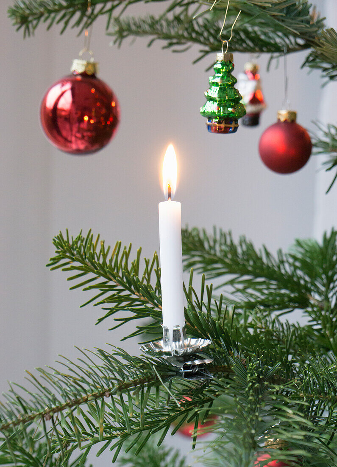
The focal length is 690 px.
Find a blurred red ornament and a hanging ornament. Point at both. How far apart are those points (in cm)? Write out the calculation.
Blurred red ornament: pixel (80, 111), depth ≈ 51.8 cm
Hanging ornament: pixel (223, 91), depth ≈ 41.6 cm
Difference in the image plane ≈ 9.9 cm
Depth difference = 51.8 - 41.6 = 10.2 cm
Straight-line distance = √(difference in the image plane² + depth difference²) = √(9.9² + 10.2²) = 14.2 cm
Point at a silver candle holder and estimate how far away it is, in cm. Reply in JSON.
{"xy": [181, 352], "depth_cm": 34.0}
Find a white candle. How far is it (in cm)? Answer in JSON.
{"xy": [171, 248], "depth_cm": 34.4}
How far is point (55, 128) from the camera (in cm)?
52.6
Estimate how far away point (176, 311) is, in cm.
34.3
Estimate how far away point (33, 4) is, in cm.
50.0
